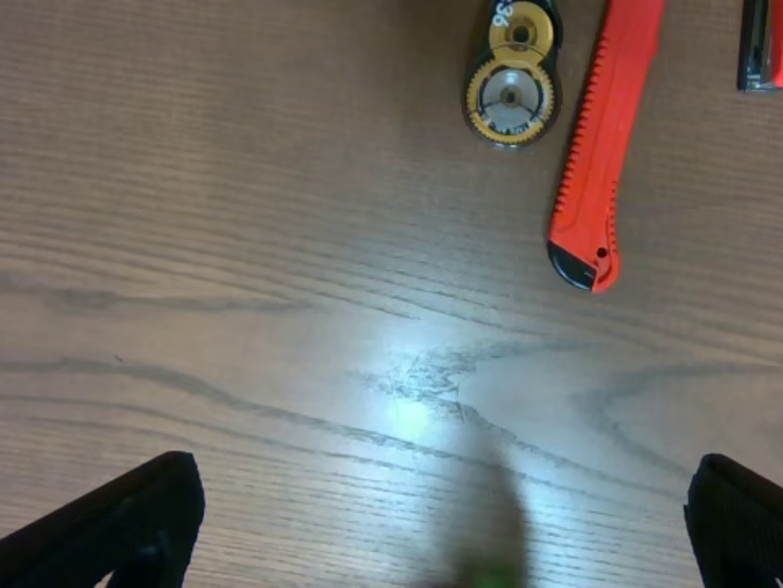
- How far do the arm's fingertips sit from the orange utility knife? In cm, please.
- 19 cm
